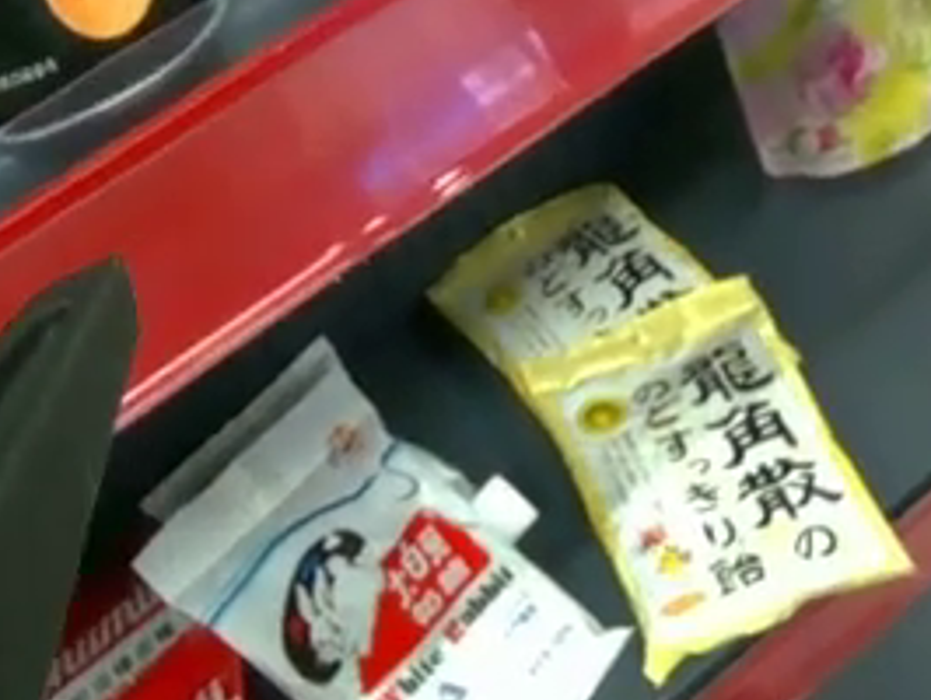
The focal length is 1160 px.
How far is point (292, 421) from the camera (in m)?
0.60
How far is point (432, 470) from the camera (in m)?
0.60
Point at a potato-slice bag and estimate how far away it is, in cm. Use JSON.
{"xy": [747, 530], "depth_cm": 55.5}
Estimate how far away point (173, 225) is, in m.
0.20
